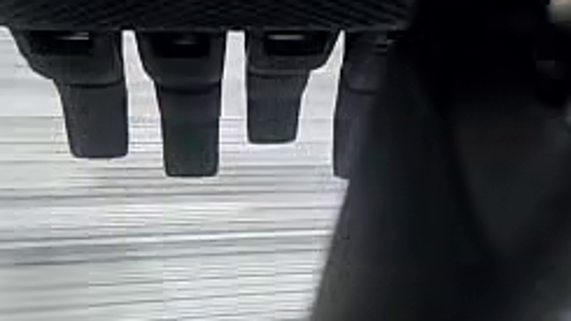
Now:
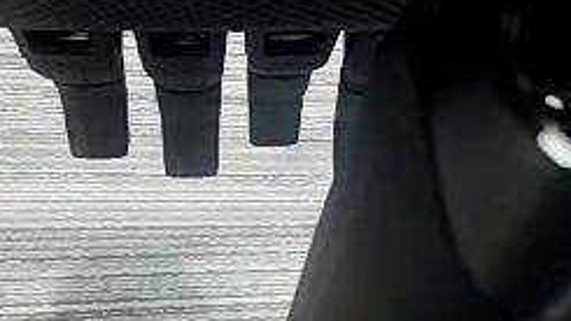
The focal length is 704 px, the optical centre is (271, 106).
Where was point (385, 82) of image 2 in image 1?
on the gripper
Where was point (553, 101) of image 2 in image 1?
on the gripper
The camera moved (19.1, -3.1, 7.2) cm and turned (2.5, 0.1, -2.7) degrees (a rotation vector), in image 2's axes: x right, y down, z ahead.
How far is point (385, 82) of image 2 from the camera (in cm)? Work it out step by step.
In image 1: it moves with the camera, so can't triangulate
Depth: about 6.6 cm
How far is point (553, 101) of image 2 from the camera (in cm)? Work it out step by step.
In image 1: it moves with the camera, so can't triangulate
Depth: about 5.5 cm
